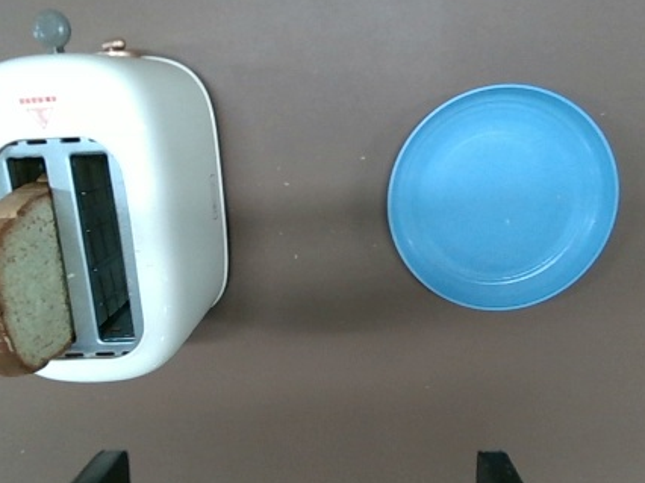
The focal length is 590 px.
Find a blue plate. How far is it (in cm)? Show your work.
Position in the image: (504, 190)
Edge pixels: (388, 197), (618, 197)
Apparent size = 618 − 388 = 230 px
Real size ≈ 19.9 cm
Depth = focal length × real size ÷ apparent size = 590 × 19.9 ÷ 230 = 51.0 cm
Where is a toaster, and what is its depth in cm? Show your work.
Position in the image: (117, 124)
Edge pixels: (80, 54), (113, 379)
Apparent size = √((113 − 80)² + (379 − 54)²) = 327 px
Real size ≈ 21.7 cm
Depth = focal length × real size ÷ apparent size = 590 × 21.7 ÷ 327 = 39.2 cm
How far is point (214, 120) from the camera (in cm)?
50.4
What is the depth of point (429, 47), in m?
0.499
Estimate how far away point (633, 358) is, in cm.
56.5
